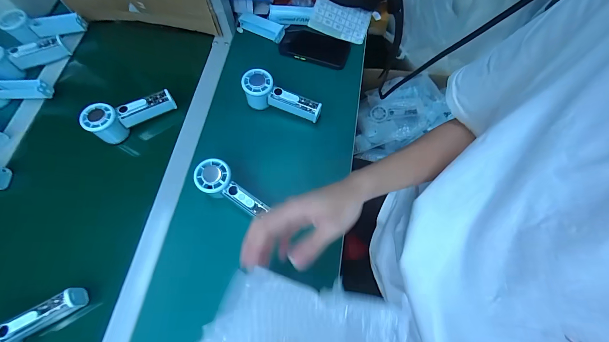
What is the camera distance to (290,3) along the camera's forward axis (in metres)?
0.580

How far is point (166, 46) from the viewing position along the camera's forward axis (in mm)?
645

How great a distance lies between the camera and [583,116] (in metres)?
0.194

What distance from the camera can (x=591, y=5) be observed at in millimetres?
203

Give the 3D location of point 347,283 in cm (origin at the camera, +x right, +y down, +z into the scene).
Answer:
(8.8, 23.4, 55.1)

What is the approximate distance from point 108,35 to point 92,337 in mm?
683

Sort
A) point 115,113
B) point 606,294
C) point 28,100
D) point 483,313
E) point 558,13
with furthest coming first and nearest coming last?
1. point 28,100
2. point 115,113
3. point 483,313
4. point 558,13
5. point 606,294

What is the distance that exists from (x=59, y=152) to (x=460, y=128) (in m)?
0.826

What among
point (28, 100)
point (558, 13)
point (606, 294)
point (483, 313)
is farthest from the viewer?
point (28, 100)

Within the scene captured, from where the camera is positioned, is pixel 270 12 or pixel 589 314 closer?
pixel 589 314

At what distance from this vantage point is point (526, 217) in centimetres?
22.8

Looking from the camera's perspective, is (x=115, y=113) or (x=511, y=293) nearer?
(x=511, y=293)

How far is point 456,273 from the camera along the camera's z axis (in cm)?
31.2

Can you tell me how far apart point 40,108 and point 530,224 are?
822mm

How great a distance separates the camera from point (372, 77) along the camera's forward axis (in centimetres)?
97.6

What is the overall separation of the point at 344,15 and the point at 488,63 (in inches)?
14.67

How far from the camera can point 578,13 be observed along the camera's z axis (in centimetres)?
21.3

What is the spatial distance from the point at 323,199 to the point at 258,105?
11.25 inches

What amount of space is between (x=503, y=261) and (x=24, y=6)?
37.19 inches

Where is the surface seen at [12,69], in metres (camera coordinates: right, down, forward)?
(-0.599, -0.208, 0.545)

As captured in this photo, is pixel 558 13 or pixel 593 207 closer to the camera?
pixel 593 207

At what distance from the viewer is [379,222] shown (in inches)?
20.92

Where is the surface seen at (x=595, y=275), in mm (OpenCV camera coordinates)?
(190, 69, 173)
